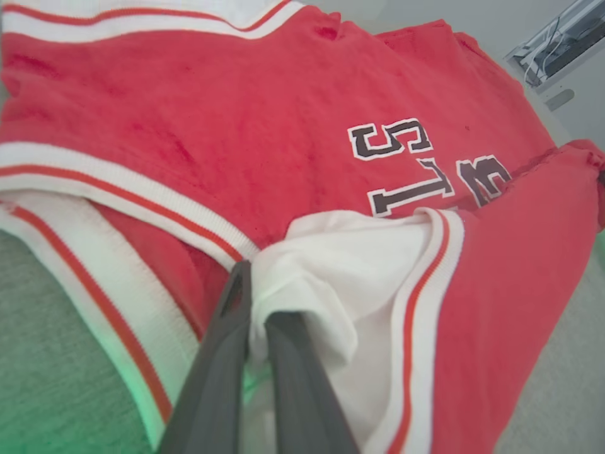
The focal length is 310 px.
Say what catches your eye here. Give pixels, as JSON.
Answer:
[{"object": "white panel", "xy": [338, 265]}]

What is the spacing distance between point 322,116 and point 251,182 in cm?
6.7

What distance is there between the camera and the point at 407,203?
171mm

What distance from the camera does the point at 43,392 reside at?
79 mm

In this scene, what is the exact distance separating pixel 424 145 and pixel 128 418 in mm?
201

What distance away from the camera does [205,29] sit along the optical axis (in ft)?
0.516

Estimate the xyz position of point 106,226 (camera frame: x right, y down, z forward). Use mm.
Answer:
(-62, 0, 90)

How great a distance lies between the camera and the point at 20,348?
80mm

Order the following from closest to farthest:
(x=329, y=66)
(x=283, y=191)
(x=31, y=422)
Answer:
(x=31, y=422) < (x=283, y=191) < (x=329, y=66)

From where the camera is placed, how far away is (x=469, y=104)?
0.862 feet

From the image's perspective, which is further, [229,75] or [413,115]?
[413,115]

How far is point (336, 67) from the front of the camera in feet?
0.633

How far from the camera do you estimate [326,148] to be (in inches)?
6.36

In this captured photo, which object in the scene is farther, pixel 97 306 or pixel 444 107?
pixel 444 107

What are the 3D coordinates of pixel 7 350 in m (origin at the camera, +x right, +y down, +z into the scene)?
(-0.086, 0.037, 0.078)

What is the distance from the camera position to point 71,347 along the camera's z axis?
86mm

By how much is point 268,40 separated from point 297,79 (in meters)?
0.032

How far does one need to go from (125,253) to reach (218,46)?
4.94 inches
